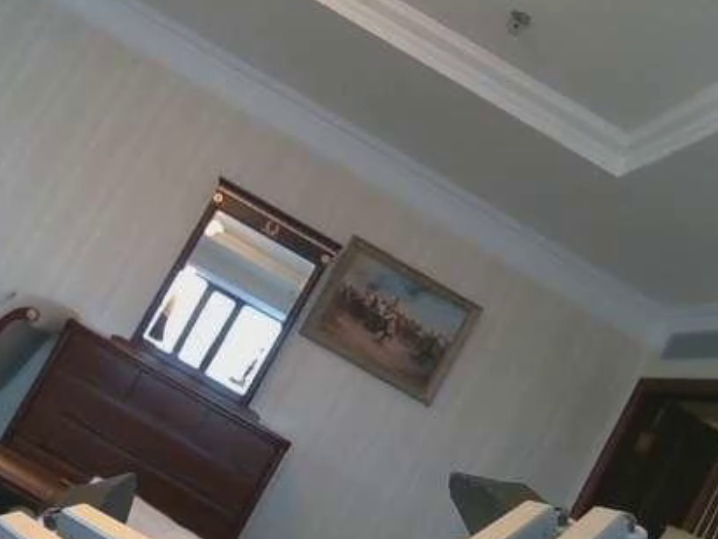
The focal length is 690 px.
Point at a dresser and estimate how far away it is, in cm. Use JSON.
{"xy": [104, 412], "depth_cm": 310.5}
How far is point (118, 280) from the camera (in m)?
3.600
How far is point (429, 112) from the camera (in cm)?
311.2
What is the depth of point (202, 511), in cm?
311.1
